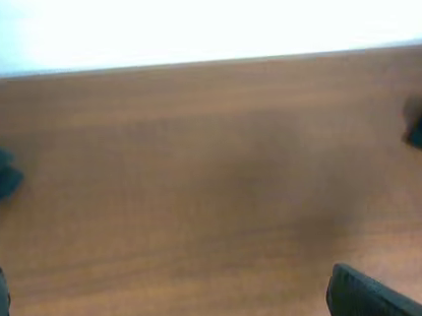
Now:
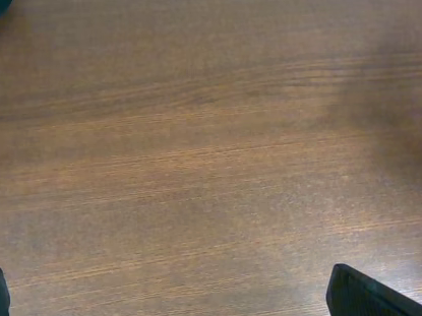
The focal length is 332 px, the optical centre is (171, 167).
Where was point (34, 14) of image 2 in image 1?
[38, 190]
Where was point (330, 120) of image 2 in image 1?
[301, 292]
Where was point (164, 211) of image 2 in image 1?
out of view
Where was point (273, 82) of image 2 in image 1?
[247, 255]
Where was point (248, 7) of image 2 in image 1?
[224, 181]
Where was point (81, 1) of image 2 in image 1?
[80, 177]
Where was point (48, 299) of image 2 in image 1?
out of view
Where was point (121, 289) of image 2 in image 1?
out of view
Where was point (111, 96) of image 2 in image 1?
[102, 271]
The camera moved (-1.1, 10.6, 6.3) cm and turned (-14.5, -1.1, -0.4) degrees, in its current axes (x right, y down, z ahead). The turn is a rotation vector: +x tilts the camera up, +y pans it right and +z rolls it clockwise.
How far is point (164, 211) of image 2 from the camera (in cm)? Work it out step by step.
In image 1: out of view, so can't triangulate
Depth ~ 33.9 cm
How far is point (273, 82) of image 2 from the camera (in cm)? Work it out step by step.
In image 1: (247, 255)
Lens distortion: small
With the camera's turn undone = (247, 255) rotated by (14.5, 1.1, 0.4) degrees = (251, 170)
Parallax in y = 170 - 82 = 88 px
Pixels from centre = 170 - 167 = 3 px
Depth = (focal length * move down - pixels from centre * move ahead) / parallax = (332 * 10.6 - 3 * 6.3) / 88 = (3519.2 - 18.9) / 88 = 3500.3 / 88 = 39.8 cm
